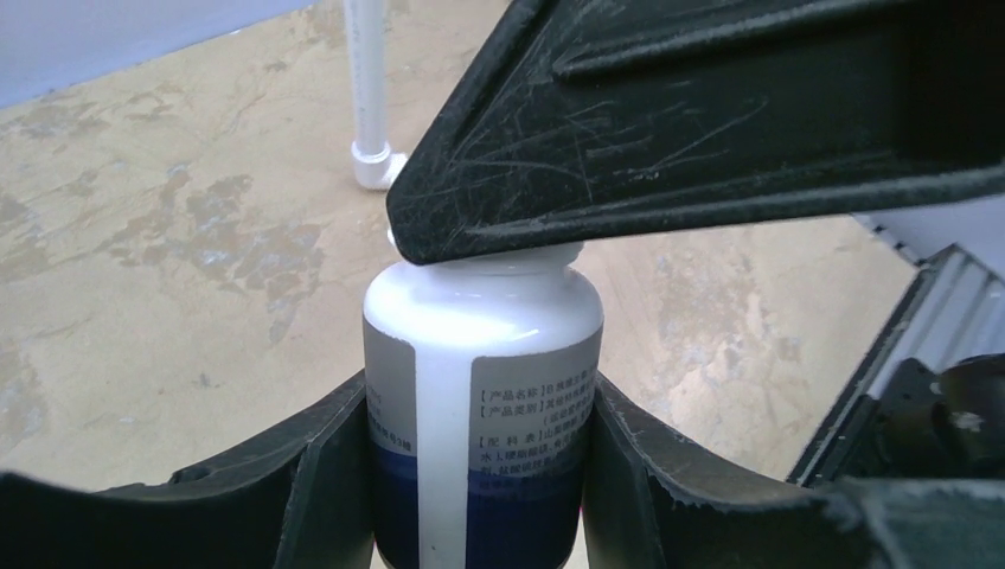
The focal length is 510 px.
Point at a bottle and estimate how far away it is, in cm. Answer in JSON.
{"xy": [482, 325], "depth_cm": 9.0}
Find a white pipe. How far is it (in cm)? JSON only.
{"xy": [378, 162], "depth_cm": 45.0}
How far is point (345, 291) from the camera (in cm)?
43.5
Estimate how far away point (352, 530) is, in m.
0.105
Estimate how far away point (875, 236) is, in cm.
59.2
